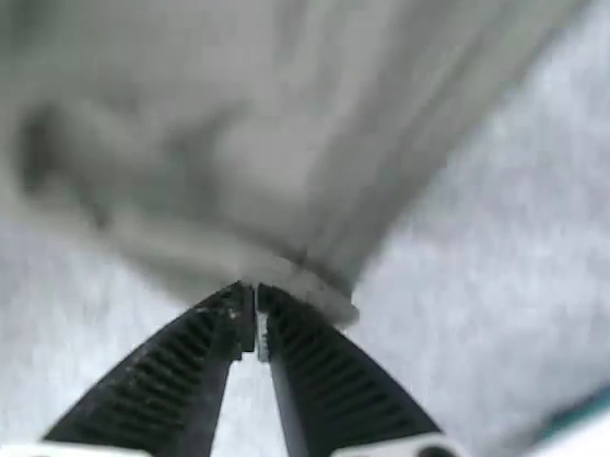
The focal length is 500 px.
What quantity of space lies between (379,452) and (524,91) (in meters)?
0.103

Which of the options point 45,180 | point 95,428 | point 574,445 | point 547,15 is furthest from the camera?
point 574,445

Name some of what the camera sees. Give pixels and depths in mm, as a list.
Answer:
- dark shirt (224,140): 144 mm

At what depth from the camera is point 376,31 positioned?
0.126 m

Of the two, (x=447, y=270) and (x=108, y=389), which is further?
(x=447, y=270)

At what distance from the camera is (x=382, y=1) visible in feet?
0.400

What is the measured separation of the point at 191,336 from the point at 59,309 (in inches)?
4.11

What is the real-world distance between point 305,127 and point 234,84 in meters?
0.023

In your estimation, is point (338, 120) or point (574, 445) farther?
point (574, 445)

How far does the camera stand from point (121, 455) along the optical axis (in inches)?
2.93

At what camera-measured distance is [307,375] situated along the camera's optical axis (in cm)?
10.1

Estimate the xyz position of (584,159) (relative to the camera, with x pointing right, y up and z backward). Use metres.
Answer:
(0.079, 0.020, -0.145)

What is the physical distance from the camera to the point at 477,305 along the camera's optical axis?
17.6cm

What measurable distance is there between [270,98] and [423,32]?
0.042 m

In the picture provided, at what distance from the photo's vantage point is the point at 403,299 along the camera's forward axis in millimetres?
176

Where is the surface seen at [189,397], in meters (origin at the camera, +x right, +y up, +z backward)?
(-0.022, -0.032, -0.093)

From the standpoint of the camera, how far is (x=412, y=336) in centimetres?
18.6

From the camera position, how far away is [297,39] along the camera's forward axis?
0.421 ft
